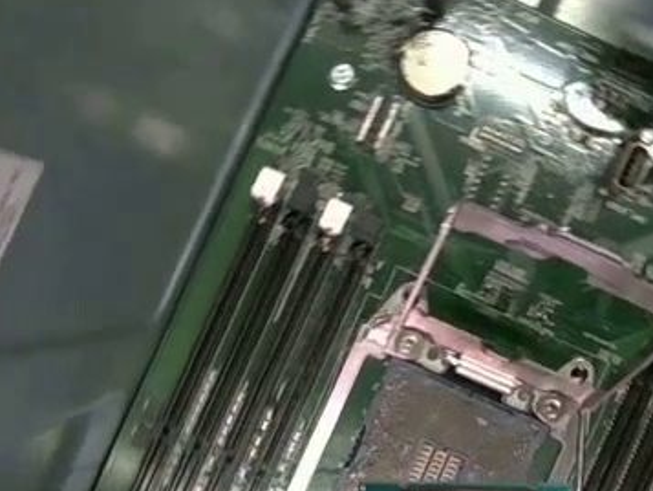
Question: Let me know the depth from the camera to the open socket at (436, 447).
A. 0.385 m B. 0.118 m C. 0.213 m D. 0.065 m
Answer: C

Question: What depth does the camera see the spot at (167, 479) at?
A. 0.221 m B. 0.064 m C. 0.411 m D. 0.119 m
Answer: A

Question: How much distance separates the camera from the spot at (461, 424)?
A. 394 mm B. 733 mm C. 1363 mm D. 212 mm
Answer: D

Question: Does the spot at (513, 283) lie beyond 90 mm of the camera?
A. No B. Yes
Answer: B

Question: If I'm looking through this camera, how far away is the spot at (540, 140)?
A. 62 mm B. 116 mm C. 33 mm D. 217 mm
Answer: D

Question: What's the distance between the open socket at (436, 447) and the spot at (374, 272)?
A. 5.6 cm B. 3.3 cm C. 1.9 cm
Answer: A

